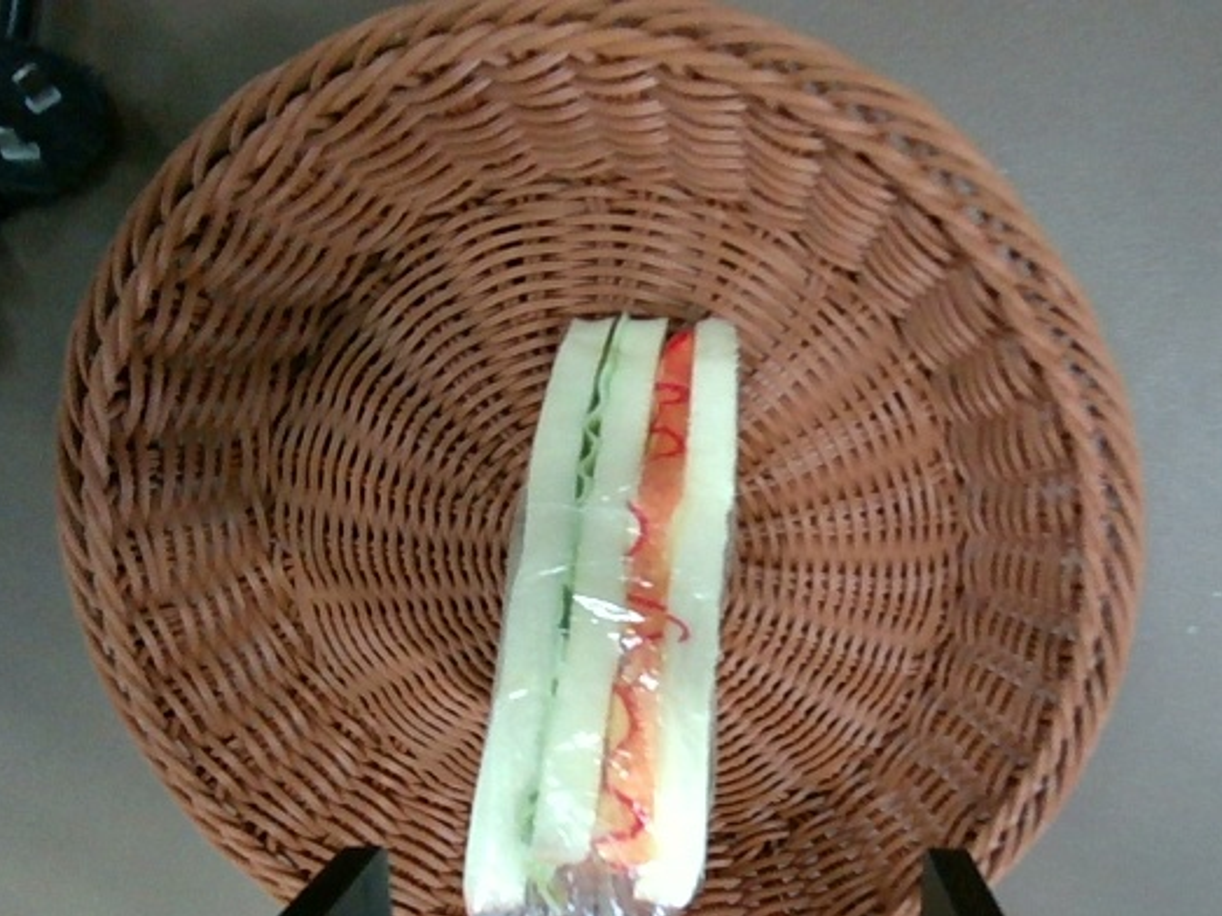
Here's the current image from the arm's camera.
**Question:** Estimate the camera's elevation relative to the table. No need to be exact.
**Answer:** 283 mm

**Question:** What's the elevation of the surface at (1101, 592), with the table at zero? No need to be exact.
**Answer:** 60 mm

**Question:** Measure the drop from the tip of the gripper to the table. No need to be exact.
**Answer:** 148 mm

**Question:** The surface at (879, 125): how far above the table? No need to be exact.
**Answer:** 56 mm

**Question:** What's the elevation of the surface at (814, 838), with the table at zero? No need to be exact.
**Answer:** 23 mm

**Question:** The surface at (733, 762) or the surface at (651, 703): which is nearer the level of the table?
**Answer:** The surface at (733, 762)

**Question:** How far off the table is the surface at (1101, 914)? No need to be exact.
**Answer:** 0 mm

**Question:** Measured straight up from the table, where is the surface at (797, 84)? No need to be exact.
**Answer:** 56 mm

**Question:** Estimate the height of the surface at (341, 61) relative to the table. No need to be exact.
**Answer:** 53 mm

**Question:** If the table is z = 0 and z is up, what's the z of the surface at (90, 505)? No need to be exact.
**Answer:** 54 mm

